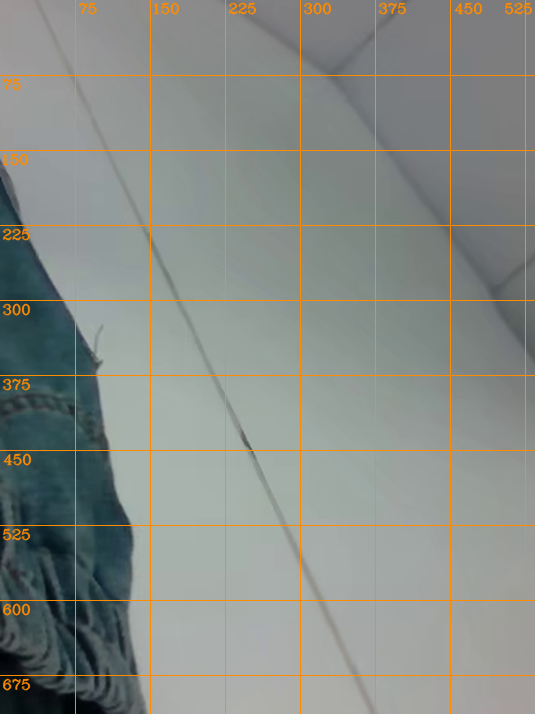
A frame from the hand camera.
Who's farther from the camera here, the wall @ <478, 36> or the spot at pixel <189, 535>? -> the wall @ <478, 36>
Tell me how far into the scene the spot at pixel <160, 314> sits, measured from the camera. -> 50.7cm
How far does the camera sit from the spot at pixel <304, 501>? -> 48.8cm
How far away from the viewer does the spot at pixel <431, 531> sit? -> 57.2cm
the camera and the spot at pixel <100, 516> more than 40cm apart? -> no
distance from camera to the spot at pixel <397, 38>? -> 119.3cm
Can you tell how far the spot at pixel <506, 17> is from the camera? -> 110.1cm
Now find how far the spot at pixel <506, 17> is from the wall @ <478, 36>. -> 3.5cm
